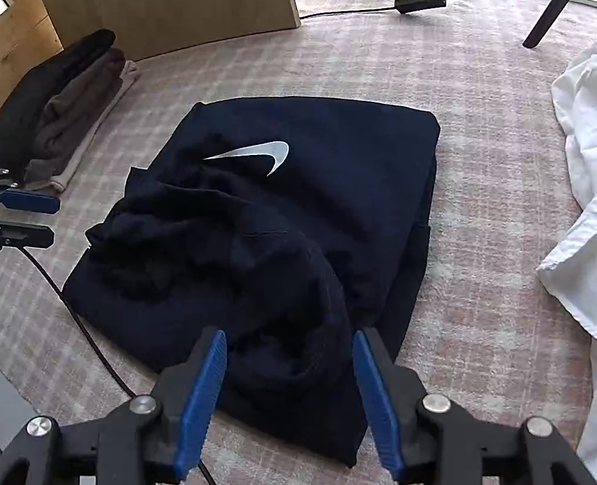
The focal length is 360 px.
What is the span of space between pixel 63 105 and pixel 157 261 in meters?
0.304

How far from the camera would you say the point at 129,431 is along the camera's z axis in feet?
0.214

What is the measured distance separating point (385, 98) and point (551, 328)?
0.247 meters

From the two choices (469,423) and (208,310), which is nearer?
(469,423)

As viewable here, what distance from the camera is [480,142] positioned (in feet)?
0.863

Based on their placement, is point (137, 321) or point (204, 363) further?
point (137, 321)

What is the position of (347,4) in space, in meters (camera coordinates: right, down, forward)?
(0.075, -0.354, 0.454)

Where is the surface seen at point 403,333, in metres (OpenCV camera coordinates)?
(0.062, 0.053, 0.203)

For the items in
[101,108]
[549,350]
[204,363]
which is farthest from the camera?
[101,108]

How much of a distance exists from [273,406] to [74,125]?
43.9 cm

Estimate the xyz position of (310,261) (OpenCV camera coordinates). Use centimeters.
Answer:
(0.7, 1.0, 20.1)

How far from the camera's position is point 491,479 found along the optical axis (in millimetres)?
148

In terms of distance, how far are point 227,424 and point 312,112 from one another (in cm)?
24.7

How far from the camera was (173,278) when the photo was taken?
0.252 meters

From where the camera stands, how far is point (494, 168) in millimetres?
247

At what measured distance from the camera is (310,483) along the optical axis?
17.7cm

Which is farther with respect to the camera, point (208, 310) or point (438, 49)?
point (438, 49)

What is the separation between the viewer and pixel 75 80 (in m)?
0.392

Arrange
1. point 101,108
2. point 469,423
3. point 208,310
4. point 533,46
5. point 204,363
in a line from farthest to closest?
1. point 101,108
2. point 533,46
3. point 208,310
4. point 204,363
5. point 469,423

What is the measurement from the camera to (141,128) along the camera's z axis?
42.4 centimetres

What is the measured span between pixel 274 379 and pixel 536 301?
16.7cm

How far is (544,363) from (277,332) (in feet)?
0.540

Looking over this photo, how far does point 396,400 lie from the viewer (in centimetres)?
8.1
